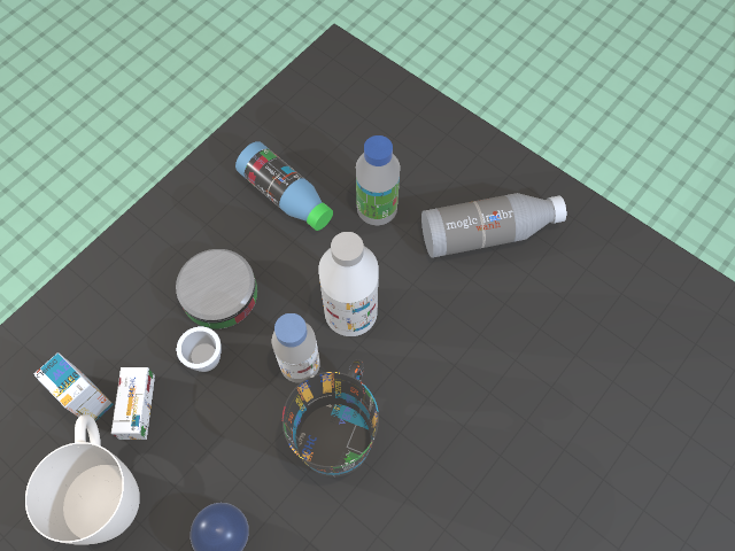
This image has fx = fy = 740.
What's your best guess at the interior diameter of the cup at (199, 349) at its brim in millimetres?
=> 36
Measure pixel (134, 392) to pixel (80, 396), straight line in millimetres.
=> 57
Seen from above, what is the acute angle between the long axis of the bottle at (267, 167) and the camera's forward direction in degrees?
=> 46
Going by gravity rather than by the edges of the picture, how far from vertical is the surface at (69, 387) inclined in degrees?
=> 90
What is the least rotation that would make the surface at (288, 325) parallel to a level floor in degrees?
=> 0
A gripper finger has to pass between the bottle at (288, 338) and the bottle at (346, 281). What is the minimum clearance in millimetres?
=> 30
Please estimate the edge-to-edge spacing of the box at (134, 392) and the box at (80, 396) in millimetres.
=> 12
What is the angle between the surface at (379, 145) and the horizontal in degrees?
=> 0
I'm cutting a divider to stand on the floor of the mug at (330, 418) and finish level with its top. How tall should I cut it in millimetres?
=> 88
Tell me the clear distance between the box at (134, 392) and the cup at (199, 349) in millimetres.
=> 33
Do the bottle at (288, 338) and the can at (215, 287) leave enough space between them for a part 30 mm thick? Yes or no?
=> yes
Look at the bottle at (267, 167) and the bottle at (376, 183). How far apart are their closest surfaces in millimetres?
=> 30
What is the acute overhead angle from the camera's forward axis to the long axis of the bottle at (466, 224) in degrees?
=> 78
